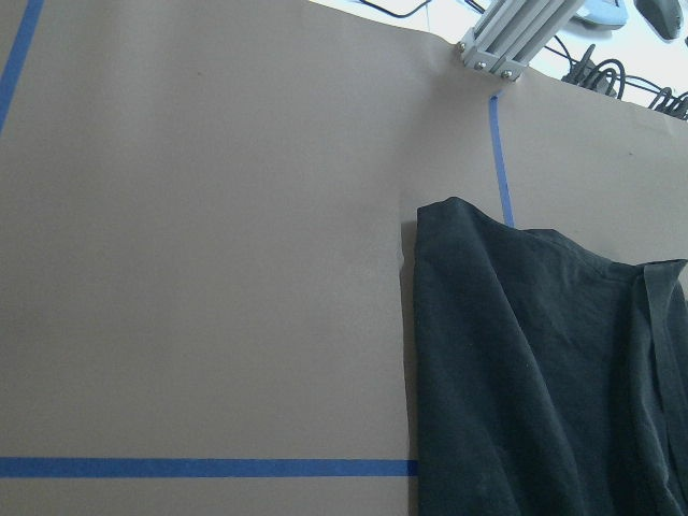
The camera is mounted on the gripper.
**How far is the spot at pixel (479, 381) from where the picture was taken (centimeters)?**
I'd say 36.1 cm.

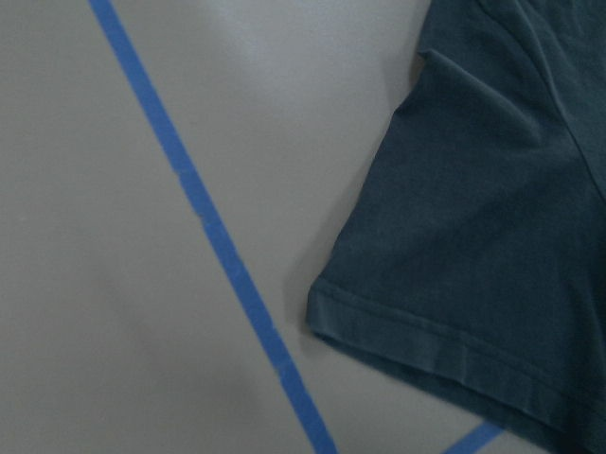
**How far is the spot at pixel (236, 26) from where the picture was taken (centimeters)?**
I'd say 24.0 cm.

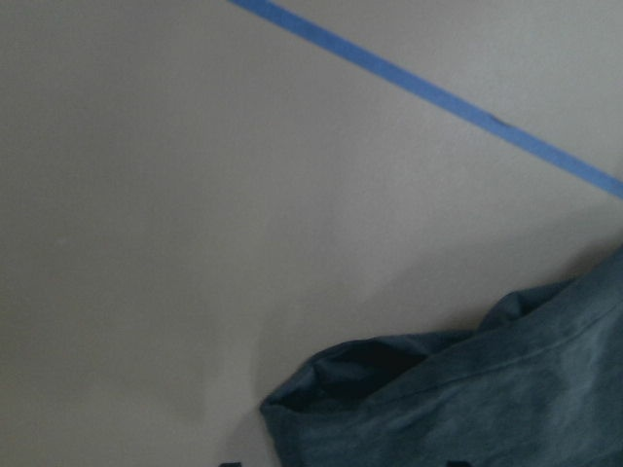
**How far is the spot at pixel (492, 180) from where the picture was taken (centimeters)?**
I'd say 23.1 cm.

